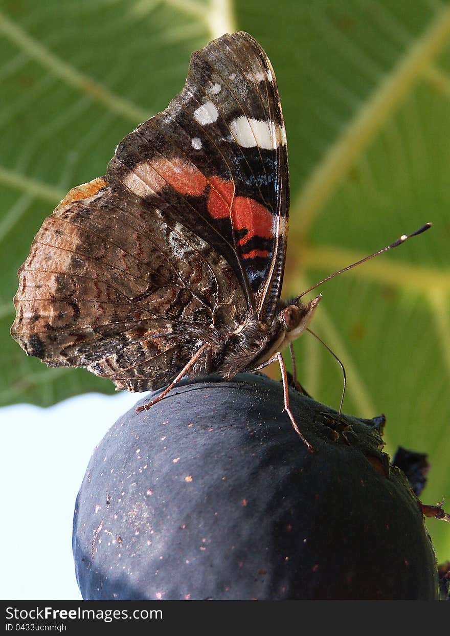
Query: The butterfly near (173,241) further away than the dark purple fig near (248,504)? Answer yes or no.
Result: yes
Query: What's the z-distance of pixel (231,207) from the camera?
Result: It's roughly 13.0 cm from the lens.
Query: Camera-to-pixel (153,463) range?
Result: That's 11.0 cm.
